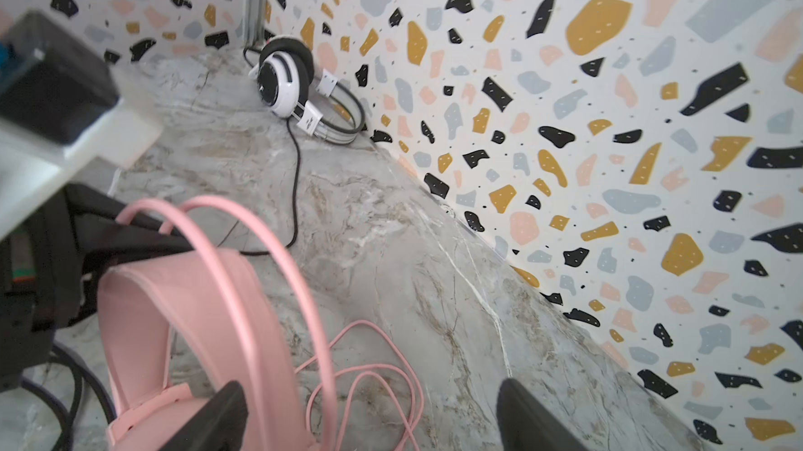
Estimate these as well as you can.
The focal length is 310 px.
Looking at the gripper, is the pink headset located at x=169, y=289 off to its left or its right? left
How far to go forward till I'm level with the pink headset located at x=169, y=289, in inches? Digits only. 2
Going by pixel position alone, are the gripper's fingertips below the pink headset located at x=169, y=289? yes
